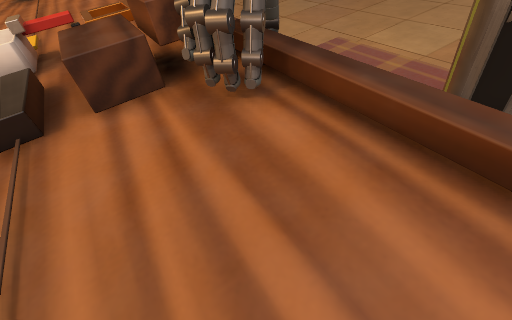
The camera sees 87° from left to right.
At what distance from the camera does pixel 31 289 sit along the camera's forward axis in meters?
0.150

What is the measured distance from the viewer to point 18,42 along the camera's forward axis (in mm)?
398

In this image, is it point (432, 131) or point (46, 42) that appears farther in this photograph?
point (46, 42)

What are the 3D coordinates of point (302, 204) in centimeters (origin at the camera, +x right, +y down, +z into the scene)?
(2.8, 2.7, 16.6)

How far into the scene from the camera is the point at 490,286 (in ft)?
0.392

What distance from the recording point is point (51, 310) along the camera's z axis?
0.458 feet

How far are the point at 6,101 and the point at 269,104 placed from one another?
0.868ft

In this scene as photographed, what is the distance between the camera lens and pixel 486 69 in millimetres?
869

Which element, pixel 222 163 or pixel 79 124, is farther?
pixel 79 124

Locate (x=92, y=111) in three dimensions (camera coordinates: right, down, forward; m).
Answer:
(-0.178, -0.053, 0.297)

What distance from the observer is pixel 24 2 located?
1.061 m

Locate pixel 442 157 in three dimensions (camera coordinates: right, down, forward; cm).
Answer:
(12.2, -0.2, 17.8)

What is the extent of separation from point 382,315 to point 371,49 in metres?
2.519

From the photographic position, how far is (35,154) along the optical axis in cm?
25.0

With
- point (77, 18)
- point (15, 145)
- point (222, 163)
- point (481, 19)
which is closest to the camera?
point (222, 163)

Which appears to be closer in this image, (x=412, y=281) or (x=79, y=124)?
(x=412, y=281)

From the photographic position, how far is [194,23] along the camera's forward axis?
23.4 cm

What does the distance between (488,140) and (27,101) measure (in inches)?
14.95

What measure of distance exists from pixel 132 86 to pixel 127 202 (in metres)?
0.160

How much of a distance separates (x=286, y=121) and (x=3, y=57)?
0.422m

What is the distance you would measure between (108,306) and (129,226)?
4.8 centimetres

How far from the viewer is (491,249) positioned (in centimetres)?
13.1

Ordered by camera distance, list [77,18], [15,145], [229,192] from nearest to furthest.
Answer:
[229,192]
[15,145]
[77,18]
